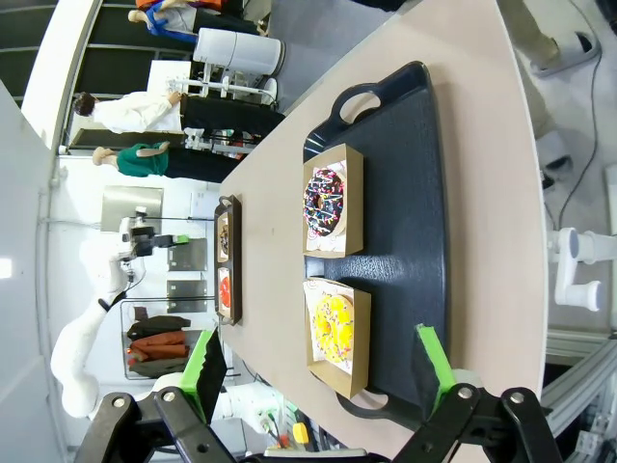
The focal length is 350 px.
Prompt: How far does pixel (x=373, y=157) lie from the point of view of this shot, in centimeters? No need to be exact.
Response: 43 centimeters.

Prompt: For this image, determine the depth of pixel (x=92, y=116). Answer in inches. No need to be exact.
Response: 85 inches.

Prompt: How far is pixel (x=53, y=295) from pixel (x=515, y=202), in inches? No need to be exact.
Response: 179 inches.

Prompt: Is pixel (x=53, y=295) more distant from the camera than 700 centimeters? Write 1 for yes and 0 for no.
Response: 0

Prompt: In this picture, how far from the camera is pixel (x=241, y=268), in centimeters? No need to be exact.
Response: 98 centimeters.

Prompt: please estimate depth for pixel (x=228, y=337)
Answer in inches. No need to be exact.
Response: 45 inches.

